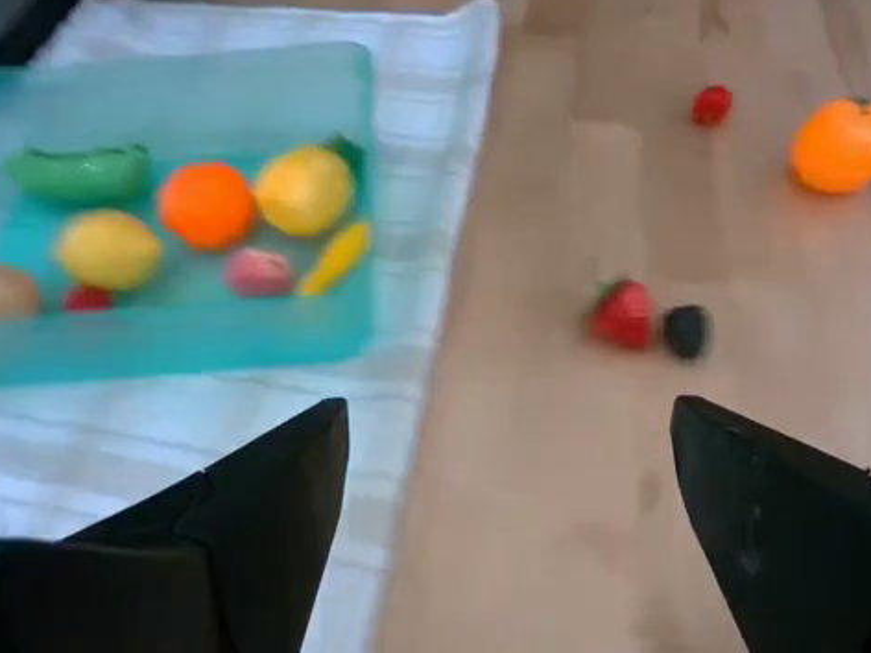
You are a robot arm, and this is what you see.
To centre the green pod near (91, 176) by trimming the frame, which side should I trim, left or right?
right
Which is nearer to bumping into the top border of the picture: the strawberry near (619, 318) or the green pod?
the green pod
Someone sharing the camera's viewpoint is told to glance toward the lemon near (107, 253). With 12 o'clock straight ahead, should they glance nearer 3 o'clock or 9 o'clock?
9 o'clock
Held up as a printed transparency and seen from its reverse side, which side of the lemon would the strawberry near (619, 318) be on, left or right?
left
Would a coin placed midway between the strawberry near (619, 318) and the green pod be on the right of the green pod in the photo?
yes
